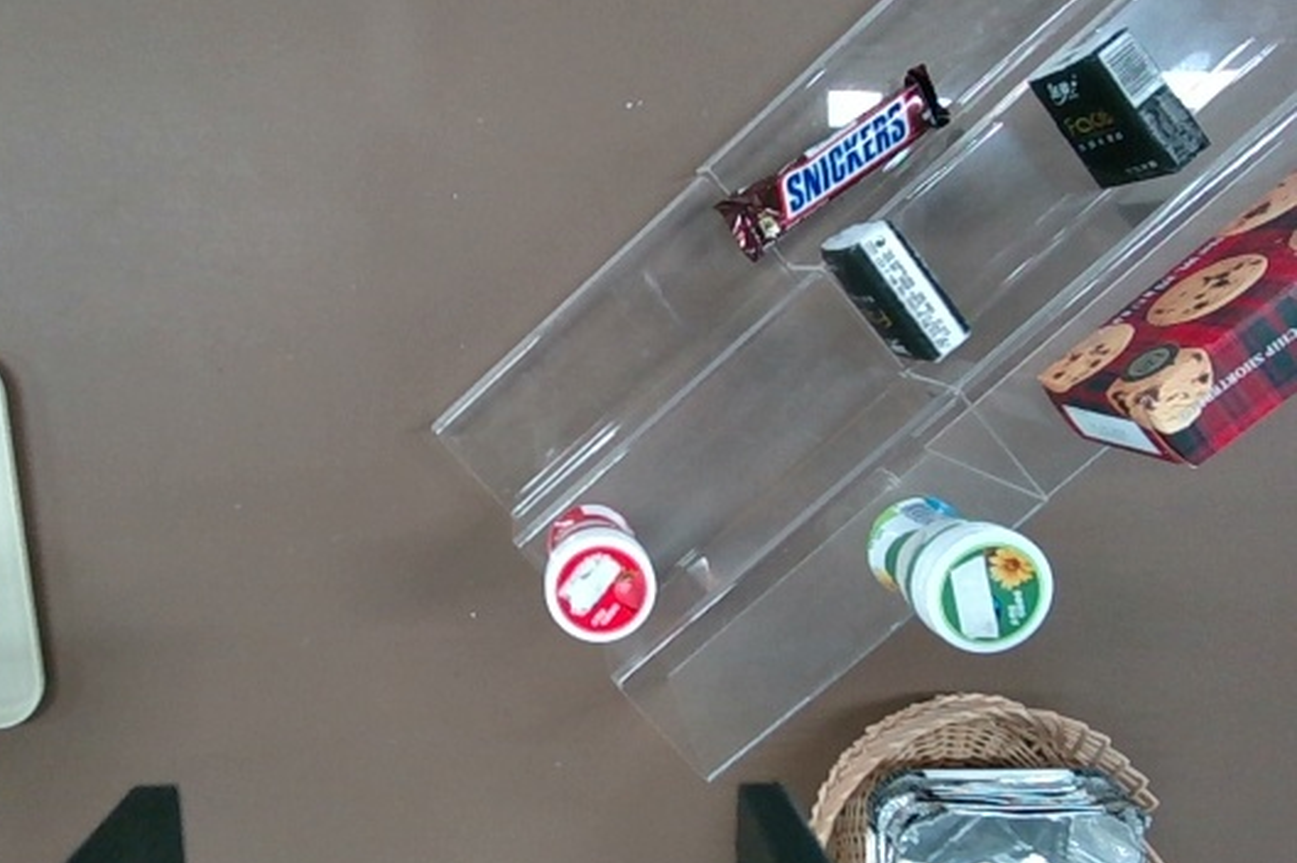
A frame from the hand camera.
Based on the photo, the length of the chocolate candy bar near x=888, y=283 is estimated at 7.2 cm.
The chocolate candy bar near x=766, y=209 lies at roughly 50.8 cm from the camera.
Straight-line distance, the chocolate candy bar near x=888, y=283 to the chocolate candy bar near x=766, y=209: 9.8 cm.
